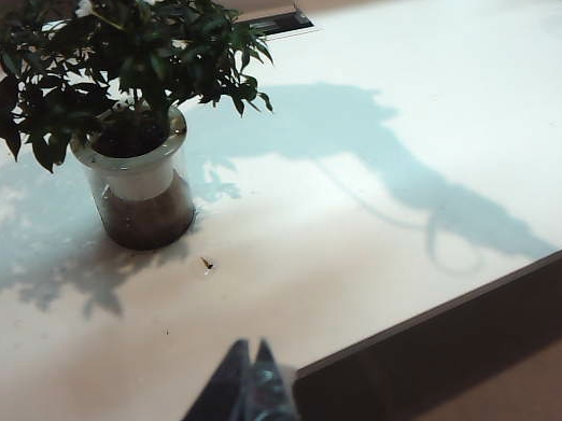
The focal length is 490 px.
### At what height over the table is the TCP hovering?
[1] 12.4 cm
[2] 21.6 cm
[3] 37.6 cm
3

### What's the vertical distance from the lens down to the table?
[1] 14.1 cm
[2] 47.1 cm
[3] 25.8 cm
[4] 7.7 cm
2

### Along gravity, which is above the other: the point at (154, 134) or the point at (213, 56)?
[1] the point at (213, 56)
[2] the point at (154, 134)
1

